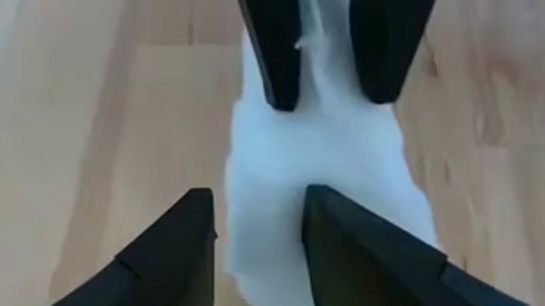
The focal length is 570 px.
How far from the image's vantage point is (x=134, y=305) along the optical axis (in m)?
0.061

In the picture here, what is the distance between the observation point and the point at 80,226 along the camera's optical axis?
0.457 ft

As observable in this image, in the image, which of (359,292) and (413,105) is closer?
(359,292)

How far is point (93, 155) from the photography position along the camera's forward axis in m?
0.147

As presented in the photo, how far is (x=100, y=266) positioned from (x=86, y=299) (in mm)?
77

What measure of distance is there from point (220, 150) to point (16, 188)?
0.185ft

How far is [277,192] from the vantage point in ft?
0.375

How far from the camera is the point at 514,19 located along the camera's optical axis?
0.502 ft

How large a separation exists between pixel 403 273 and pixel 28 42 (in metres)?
0.139

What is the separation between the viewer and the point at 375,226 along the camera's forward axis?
0.087 m

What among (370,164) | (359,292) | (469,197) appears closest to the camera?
(359,292)

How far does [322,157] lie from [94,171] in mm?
65

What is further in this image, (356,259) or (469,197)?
(469,197)

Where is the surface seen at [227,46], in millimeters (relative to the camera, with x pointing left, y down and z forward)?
(13, -30, 158)

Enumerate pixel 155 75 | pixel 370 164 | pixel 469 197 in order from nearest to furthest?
pixel 370 164, pixel 469 197, pixel 155 75

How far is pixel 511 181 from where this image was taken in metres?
0.136

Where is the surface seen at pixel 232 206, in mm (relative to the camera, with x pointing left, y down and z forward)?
(9, 11, 119)

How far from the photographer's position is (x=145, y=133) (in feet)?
0.489

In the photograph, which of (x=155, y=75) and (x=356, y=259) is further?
(x=155, y=75)

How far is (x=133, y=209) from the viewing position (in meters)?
0.140

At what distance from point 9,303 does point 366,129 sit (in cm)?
9.4

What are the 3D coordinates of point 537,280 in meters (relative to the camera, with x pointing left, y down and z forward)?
(-0.054, 0.026, 0.127)
